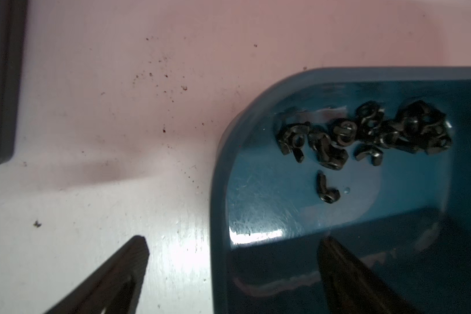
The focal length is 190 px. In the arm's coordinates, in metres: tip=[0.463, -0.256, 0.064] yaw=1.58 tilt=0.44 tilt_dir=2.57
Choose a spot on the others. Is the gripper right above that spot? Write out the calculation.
Others: pixel (367, 130)
Where the gripper would land: (215, 205)
Offset right in the image ≈ 0.121 m
Offset up in the image ≈ 0.049 m
Image right, in the arm's axes = (cos(yaw), sin(yaw)) = (cos(1.58), sin(1.58)) = (-0.009, 1.000)
Image up, in the arm's axes = (-sin(yaw), cos(yaw)) = (-1.000, -0.009)
Move = offset right · image right + offset up · image up = 0.121 · (-0.009, 1.000) + 0.049 · (-1.000, -0.009) = (-0.050, 0.121) m
New position = tip + move = (0.463, -0.256) + (-0.050, 0.121) = (0.413, -0.135) m
Distance to move = √((-0.050)² + 0.121²) = 0.131 m
Lined up (within 0.02 m)? 0.131 ≥ 0.02, so no
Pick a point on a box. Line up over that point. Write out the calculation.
Box: pixel (217, 178)
Where the gripper would land: (215, 205)
Offset right in the image ≈ -0.010 m
Offset up in the image ≈ 0.037 m
Image right, in the arm's axes = (cos(yaw), sin(yaw)) = (cos(1.58), sin(1.58)) = (-0.009, 1.000)
Image up, in the arm's axes = (-sin(yaw), cos(yaw)) = (-1.000, -0.009)
Move = offset right · image right + offset up · image up = -0.010 · (-0.009, 1.000) + 0.037 · (-1.000, -0.009) = (-0.037, -0.010) m
New position = tip + move = (0.463, -0.256) + (-0.037, -0.010) = (0.426, -0.266) m
Distance to move = √((-0.037)² + (-0.010)²) = 0.038 m
Already lined up (within 0.02 m)? 0.038 ≥ 0.02, so no
